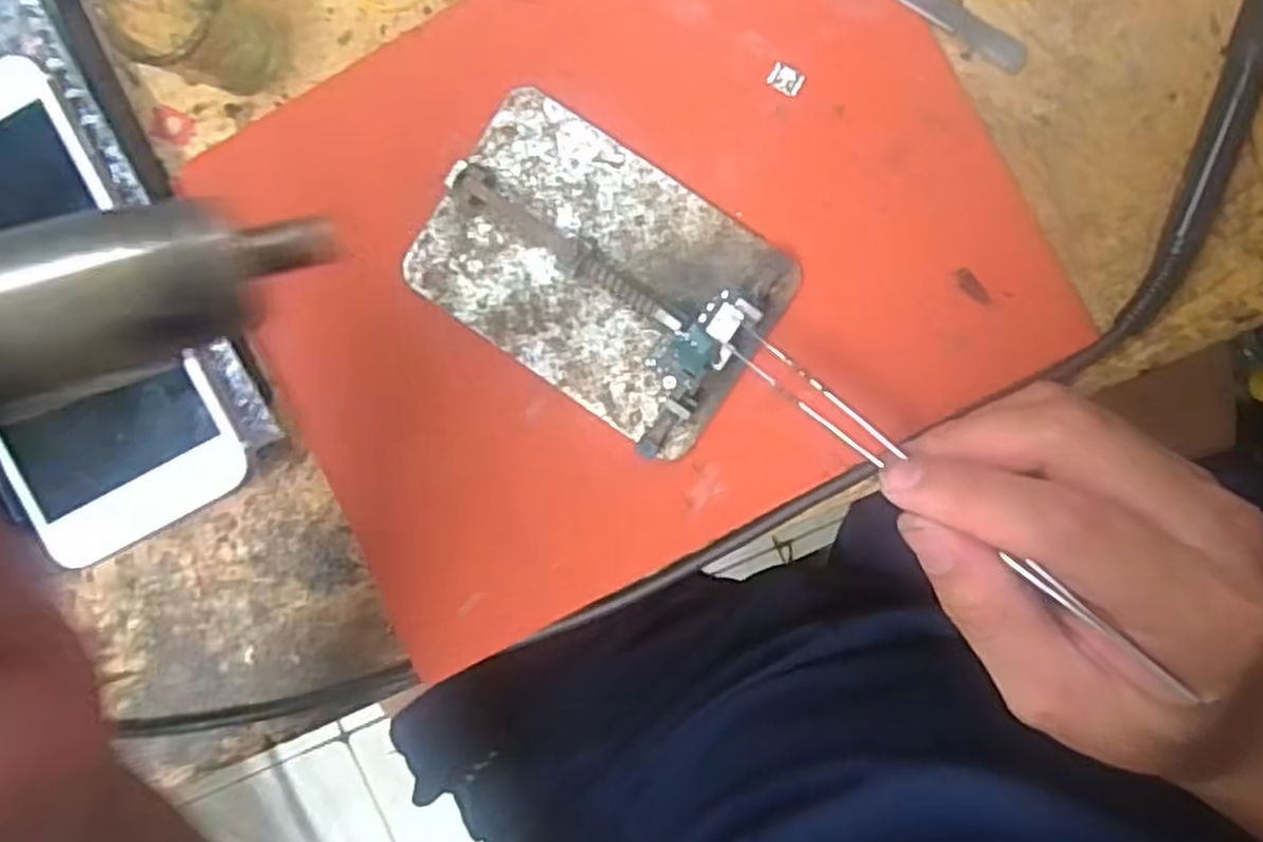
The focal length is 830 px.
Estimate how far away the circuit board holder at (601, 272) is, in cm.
27.7
